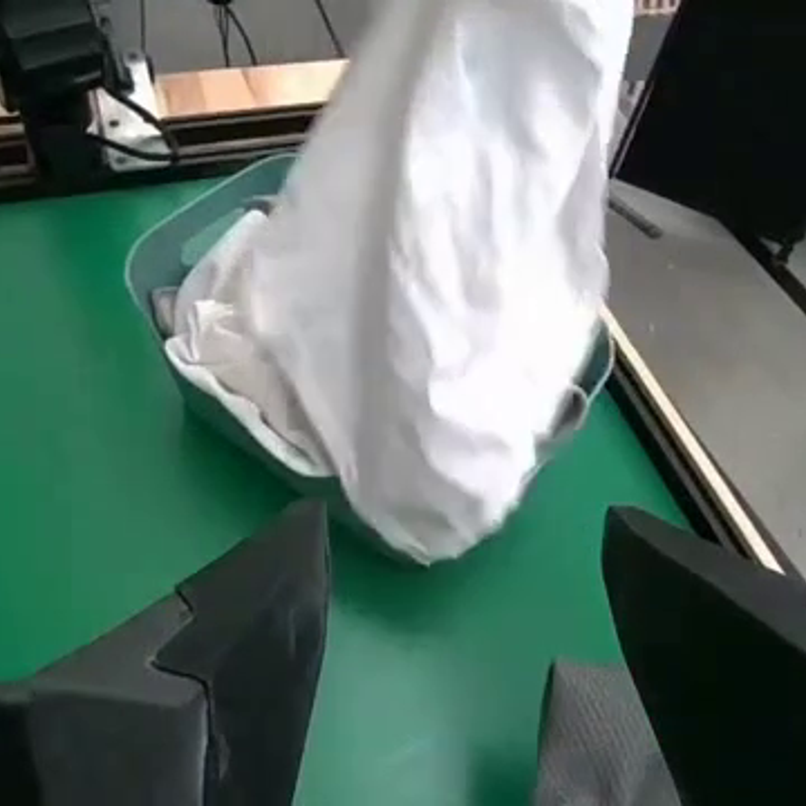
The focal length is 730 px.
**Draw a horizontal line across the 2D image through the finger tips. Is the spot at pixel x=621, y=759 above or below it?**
below

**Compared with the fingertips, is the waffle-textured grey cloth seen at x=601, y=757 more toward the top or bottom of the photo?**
bottom

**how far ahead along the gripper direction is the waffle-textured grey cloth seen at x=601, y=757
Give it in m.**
around 0.130 m

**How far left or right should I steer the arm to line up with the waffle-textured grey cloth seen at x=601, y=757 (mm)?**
right by 70 mm

